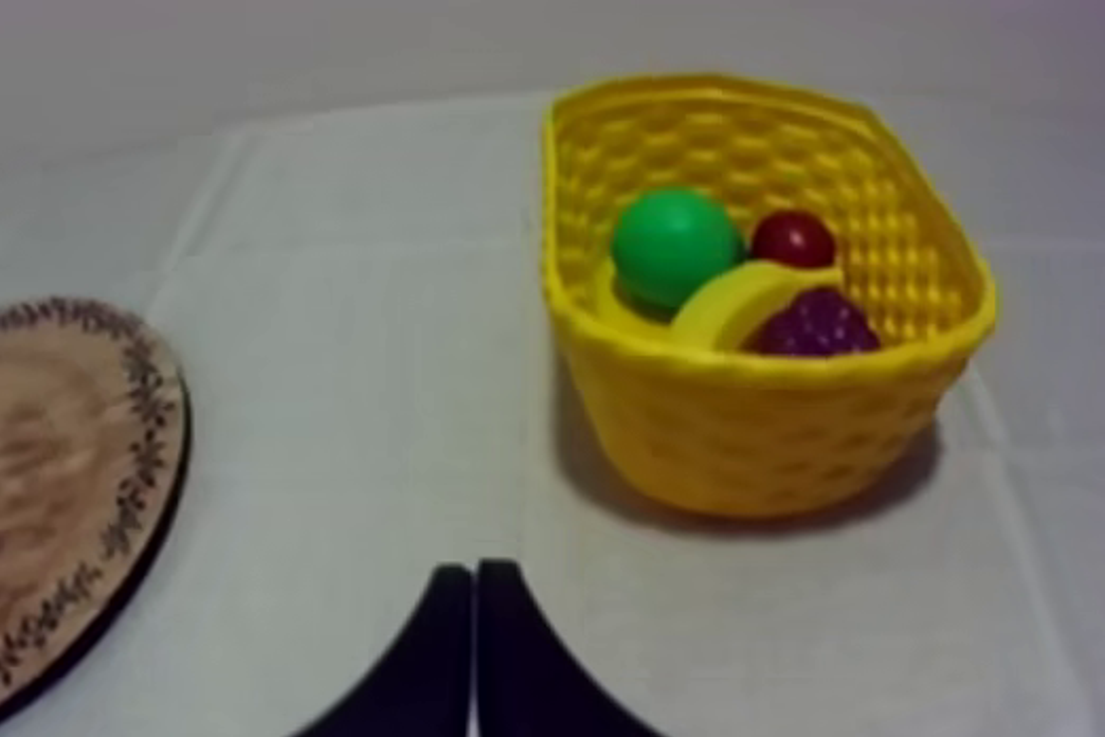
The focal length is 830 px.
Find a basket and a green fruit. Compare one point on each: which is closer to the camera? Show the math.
Basket: at (746, 435), depth ≈ 27.7 cm
Green fruit: at (678, 244), depth ≈ 38.5 cm
Compare the depths: 27.7 < 38.5
Closer to the camera: basket
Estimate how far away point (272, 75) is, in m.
0.61
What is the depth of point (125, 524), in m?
0.34
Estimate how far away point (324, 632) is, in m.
0.31
